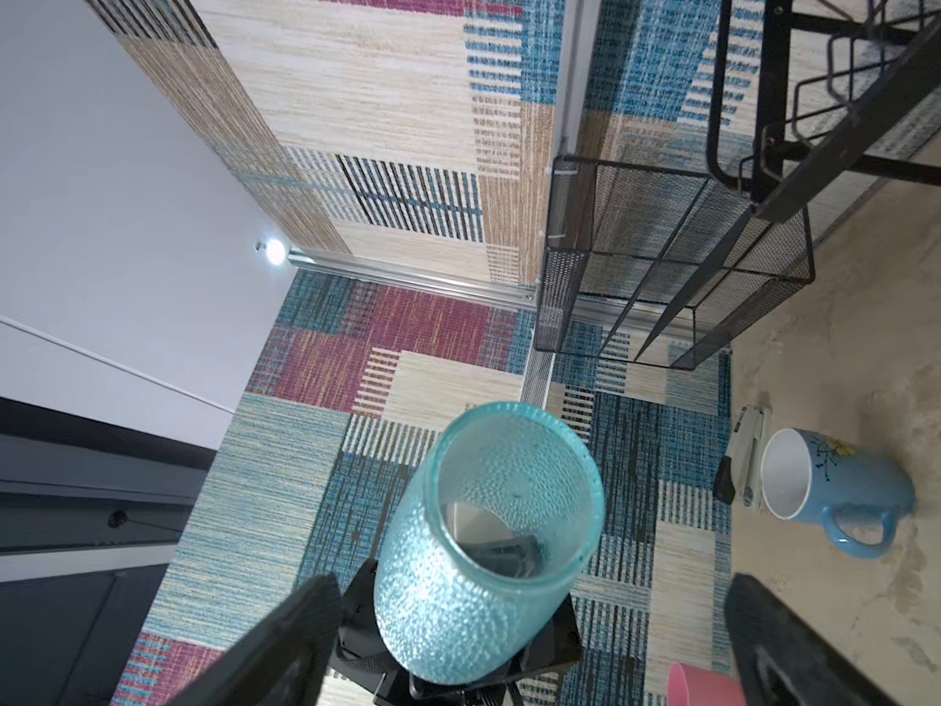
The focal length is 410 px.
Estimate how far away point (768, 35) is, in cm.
26.8
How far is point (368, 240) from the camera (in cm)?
81.4
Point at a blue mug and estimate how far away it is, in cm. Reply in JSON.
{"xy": [828, 485], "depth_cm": 37.0}
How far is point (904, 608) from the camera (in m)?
0.37
